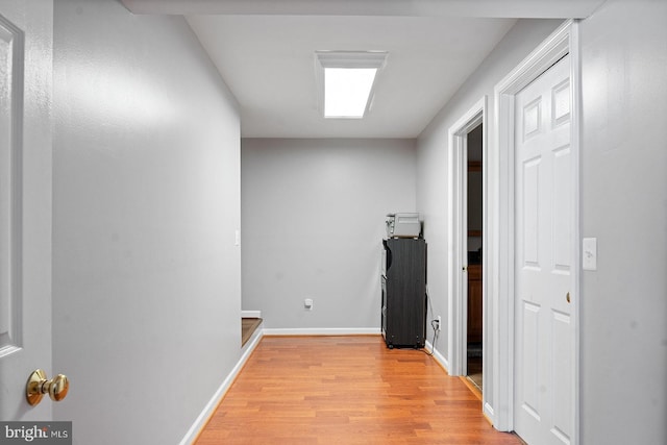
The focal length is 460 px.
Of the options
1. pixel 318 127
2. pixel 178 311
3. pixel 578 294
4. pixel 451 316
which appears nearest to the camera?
pixel 578 294

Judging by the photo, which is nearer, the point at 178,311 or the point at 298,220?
the point at 178,311

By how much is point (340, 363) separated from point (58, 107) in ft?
11.8

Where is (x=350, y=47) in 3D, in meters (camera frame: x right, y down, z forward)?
(0.11, -1.13, 2.95)

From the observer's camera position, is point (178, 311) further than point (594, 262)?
Yes

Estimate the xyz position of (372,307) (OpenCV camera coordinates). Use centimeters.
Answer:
(49, 107, 574)

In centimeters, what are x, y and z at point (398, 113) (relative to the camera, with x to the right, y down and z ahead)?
(65, -109, 455)

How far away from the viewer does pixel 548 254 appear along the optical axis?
2.40 metres

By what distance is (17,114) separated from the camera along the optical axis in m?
0.91

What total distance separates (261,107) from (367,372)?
2650mm

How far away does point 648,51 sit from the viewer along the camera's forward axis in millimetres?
1531

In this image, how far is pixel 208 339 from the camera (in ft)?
10.00

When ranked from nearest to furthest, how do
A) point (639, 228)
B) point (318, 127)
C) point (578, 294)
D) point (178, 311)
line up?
1. point (639, 228)
2. point (578, 294)
3. point (178, 311)
4. point (318, 127)

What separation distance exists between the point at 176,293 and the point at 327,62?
1.80m

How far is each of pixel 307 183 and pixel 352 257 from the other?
1.09m

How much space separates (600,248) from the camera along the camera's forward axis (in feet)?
5.92

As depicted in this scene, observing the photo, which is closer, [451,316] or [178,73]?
[178,73]

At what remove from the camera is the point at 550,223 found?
238 centimetres

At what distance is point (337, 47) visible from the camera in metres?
2.95

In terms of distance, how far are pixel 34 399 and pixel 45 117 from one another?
1.98 feet

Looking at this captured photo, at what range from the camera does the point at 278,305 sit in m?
5.71

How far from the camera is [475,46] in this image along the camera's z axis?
294 centimetres

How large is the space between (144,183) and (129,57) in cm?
51
